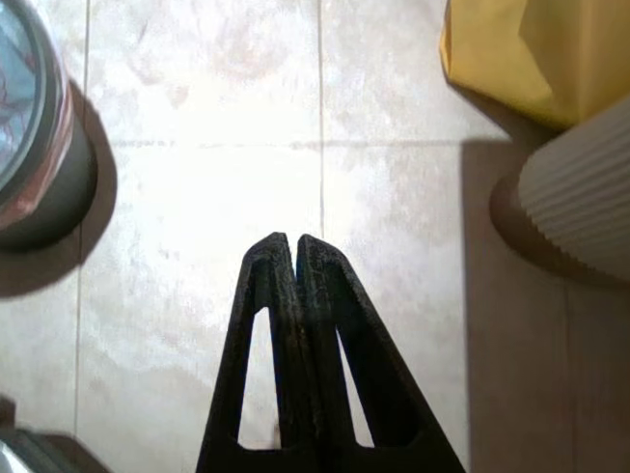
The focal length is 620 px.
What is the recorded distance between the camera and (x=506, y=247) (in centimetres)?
80.7

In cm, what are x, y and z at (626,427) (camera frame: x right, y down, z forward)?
(37.4, 23.2, 78.1)

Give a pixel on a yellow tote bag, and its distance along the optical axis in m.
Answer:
(552,17), 0.679 m

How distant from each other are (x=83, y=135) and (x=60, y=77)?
0.188 m

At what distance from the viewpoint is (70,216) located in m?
0.720

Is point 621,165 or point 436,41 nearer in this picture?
point 621,165

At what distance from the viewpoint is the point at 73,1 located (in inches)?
31.95

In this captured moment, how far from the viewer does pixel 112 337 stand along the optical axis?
74.1cm

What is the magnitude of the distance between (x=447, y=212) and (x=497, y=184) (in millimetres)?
71

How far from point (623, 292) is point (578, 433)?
18.4 centimetres

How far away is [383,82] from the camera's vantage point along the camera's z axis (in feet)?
2.718

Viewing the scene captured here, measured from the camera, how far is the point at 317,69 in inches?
32.44

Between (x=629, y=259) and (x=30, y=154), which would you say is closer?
(x=30, y=154)

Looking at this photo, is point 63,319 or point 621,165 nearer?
point 621,165

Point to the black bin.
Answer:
(50, 205)

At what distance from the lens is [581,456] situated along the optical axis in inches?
30.32

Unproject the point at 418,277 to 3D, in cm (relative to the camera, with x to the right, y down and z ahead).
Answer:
(12.5, 5.2, 79.0)

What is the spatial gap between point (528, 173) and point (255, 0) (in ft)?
1.345

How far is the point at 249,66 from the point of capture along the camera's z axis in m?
0.816
